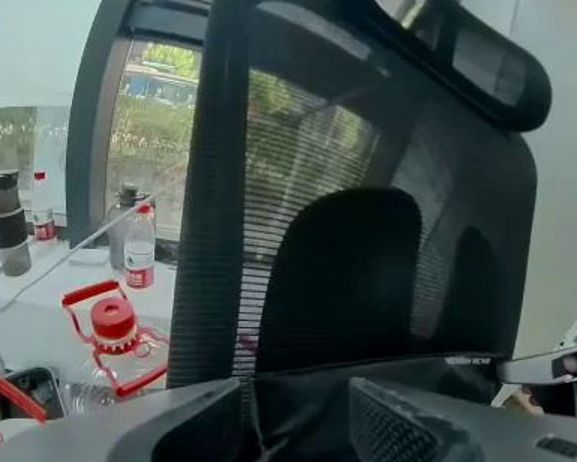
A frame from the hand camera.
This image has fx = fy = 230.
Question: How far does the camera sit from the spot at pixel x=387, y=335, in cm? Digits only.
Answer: 16.7

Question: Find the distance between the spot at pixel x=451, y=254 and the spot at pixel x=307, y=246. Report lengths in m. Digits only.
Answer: 0.159

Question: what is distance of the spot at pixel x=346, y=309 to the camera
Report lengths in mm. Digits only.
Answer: 158

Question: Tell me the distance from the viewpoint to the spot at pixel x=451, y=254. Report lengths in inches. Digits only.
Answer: 7.9

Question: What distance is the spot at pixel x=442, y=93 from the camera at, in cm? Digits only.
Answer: 23.5

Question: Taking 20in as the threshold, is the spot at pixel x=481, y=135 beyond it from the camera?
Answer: Nope

